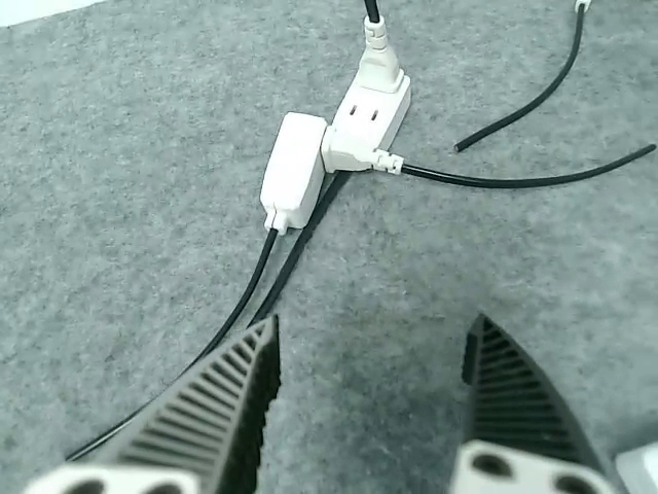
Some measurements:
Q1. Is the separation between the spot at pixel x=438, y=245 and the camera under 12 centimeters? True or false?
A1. False.

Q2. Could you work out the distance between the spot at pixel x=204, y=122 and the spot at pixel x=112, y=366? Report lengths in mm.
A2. 150

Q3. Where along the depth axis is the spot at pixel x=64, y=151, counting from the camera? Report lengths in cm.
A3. 28.6

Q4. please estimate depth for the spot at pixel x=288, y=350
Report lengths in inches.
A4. 7.9

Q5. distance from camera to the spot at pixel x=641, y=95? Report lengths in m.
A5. 0.246

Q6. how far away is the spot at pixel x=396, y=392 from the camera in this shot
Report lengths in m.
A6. 0.187

